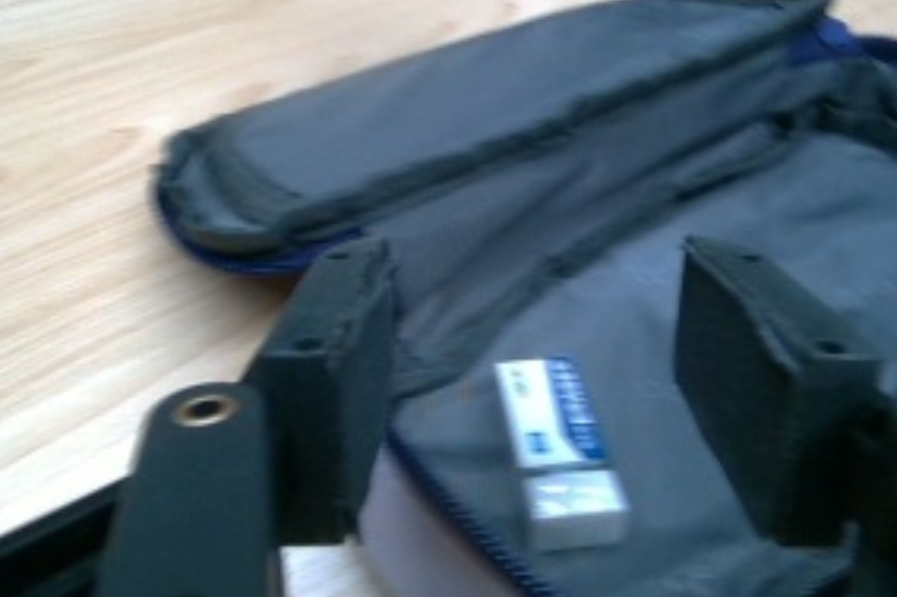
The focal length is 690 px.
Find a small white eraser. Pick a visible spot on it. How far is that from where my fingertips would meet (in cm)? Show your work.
Where the fingertips would meet: pixel (526, 298), depth ≈ 11.4 cm
Small white eraser: pixel (576, 497), depth ≈ 13.9 cm
Ahead = object depth - fingertip depth = 13.9 - 11.4 = 2.5 cm
Right of the fingertips ≈ 1.2 cm
Down from the fingertips ≈ 4.2 cm
Distance = sqrt(ahead^2 + right^2 + down^2) = sqrt(2.5^2 + 1.2^2 + 4.2^2) = 5.0 cm
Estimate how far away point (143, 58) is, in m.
0.264
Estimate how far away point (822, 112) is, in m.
0.237
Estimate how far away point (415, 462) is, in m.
0.099
